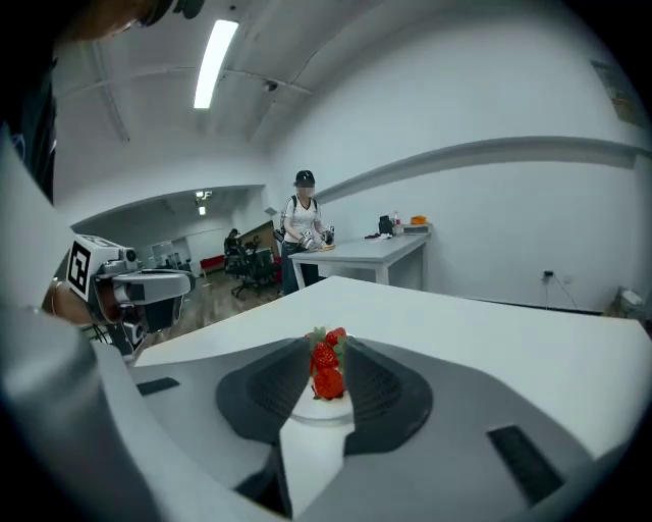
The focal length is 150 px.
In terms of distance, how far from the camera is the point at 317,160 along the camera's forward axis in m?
2.00

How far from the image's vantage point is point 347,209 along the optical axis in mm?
2023

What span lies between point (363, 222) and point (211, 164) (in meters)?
2.89

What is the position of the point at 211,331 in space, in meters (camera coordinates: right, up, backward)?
(-0.282, -0.177, -0.305)

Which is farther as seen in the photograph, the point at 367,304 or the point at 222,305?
the point at 222,305

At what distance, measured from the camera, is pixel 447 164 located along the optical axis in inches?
40.69

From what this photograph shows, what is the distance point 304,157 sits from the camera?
85.01 inches

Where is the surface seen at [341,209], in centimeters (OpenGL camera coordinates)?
(21.1, 70.6, -210.2)

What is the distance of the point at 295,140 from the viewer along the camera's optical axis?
217.1cm

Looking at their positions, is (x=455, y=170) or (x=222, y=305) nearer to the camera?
(x=455, y=170)

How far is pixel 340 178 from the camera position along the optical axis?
5.981ft

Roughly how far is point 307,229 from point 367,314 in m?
1.33

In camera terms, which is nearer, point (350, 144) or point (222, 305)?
point (350, 144)

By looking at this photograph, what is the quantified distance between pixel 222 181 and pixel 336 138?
216.8 centimetres

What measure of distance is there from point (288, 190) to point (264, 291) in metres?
2.01

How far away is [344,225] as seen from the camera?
2.14 m

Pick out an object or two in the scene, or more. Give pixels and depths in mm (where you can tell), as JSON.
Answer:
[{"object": "plate", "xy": [323, 411]}, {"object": "strawberries", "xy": [326, 370], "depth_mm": 163}]

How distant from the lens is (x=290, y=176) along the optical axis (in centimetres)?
253.3
